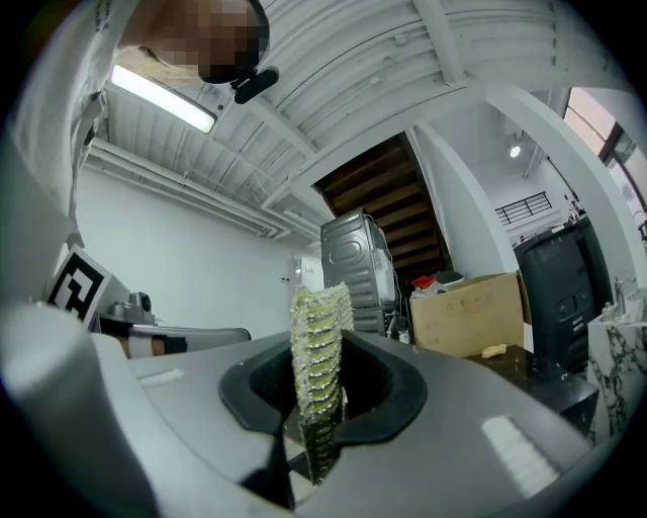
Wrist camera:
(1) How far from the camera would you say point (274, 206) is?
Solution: 218.3 cm
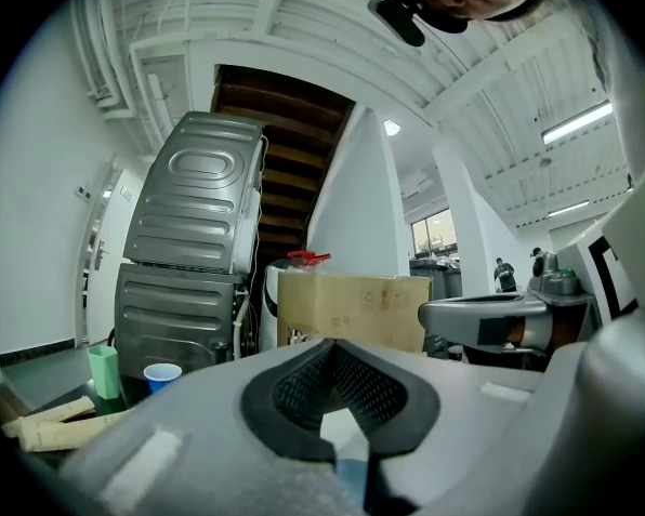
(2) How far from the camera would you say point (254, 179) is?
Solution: 77.3 cm
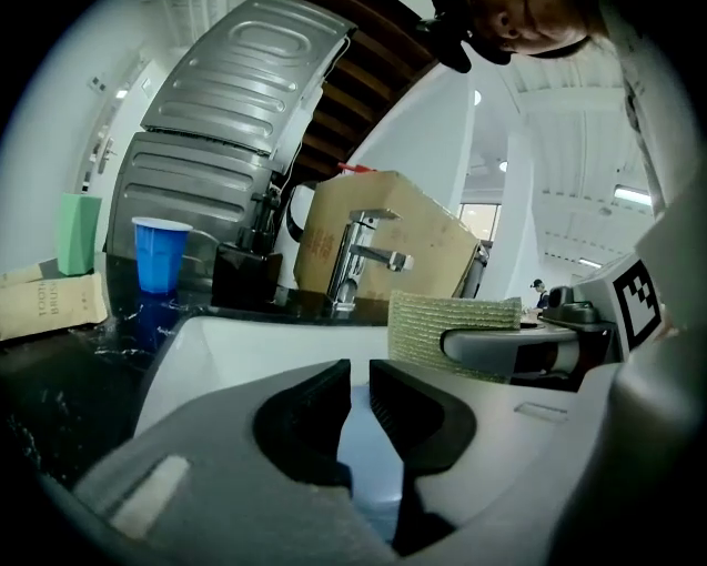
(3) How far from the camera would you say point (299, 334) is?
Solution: 22.4 cm
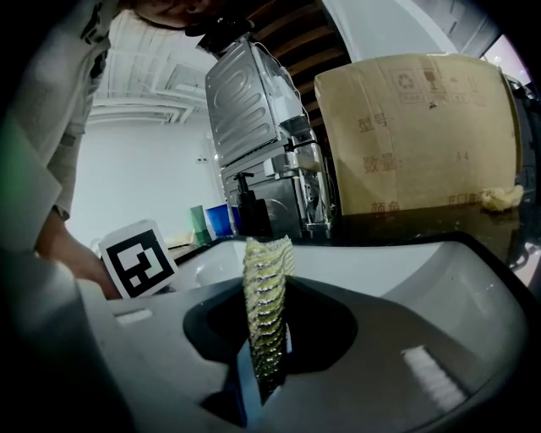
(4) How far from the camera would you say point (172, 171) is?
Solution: 171.2 cm
